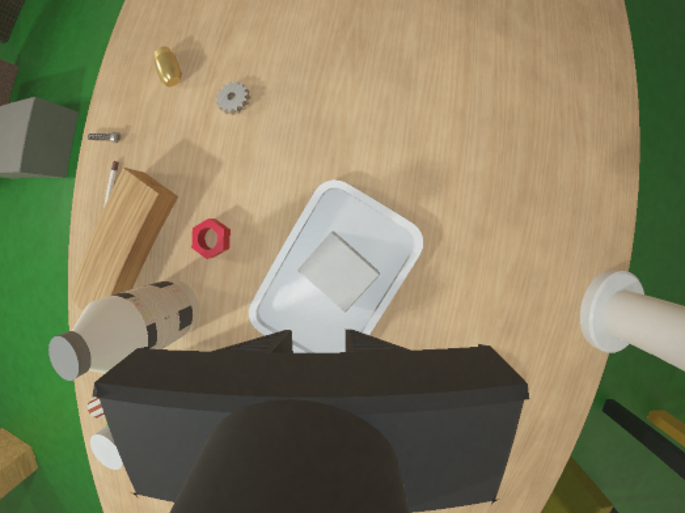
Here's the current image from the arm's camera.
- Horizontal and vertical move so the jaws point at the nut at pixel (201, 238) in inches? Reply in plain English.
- You point straight at the nut at pixel (201, 238) after moving 4.7 inches left and 1.3 inches up.
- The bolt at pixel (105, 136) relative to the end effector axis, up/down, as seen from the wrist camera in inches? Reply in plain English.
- From the hand camera's perspective, the bolt at pixel (105, 136) is offset from the gripper centerline by 5.9 inches up.
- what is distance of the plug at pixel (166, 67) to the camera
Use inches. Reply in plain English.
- From where the picture was taken, the plug at pixel (166, 67) is about 10.5 inches away.
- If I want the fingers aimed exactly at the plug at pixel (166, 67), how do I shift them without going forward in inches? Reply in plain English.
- Relative to where the gripper currently aims, the plug at pixel (166, 67) lies 6.3 inches left and 8.2 inches up.
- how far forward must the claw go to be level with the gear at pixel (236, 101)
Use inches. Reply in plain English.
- The remaining forward travel before the fingers are even with the gear at pixel (236, 101) is 6.9 inches.
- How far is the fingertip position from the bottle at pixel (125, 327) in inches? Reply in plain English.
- Distance from the fingertips to the bottle at pixel (125, 327): 6.0 inches.
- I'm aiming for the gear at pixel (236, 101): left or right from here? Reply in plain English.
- For alignment with the gear at pixel (236, 101), the direction of travel is left.
